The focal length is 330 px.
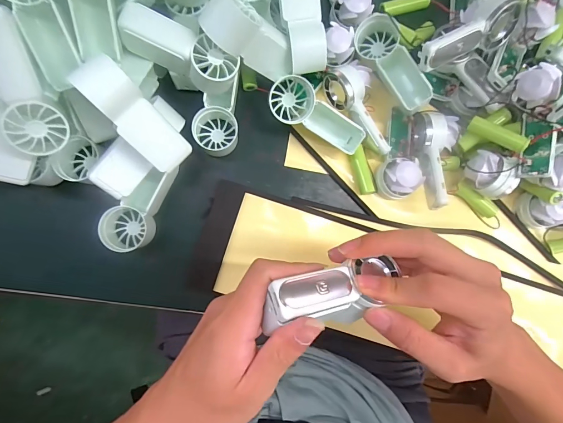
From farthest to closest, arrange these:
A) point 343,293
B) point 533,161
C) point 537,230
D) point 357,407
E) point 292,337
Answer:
1. point 357,407
2. point 537,230
3. point 533,161
4. point 343,293
5. point 292,337

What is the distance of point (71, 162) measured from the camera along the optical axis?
1.021 ft

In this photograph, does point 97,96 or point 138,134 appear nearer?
point 97,96

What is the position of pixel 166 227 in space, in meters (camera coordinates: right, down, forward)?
(-0.112, 0.015, 0.319)

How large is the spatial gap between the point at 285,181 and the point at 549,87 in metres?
0.230

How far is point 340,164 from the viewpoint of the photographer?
328 mm

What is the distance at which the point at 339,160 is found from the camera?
1.080ft

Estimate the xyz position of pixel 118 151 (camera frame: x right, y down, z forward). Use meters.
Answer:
(-0.137, -0.051, 0.274)

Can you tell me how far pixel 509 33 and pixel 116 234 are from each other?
0.401 metres

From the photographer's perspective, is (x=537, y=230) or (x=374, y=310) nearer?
(x=374, y=310)

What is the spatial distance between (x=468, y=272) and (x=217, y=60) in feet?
0.795

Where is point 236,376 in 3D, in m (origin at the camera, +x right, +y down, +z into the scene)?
(-0.027, 0.098, 0.194)

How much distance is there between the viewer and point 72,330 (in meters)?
0.965

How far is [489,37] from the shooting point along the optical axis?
280 millimetres

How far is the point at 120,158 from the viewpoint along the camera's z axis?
275 mm

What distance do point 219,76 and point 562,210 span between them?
0.337m

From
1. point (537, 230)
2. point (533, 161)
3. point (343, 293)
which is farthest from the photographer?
point (537, 230)

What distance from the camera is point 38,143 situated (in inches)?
9.47

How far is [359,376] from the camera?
425 mm

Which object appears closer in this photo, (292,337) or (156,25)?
(292,337)

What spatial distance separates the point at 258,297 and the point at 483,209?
0.259 meters

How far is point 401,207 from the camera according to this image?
1.073ft

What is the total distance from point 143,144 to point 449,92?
29.5 cm
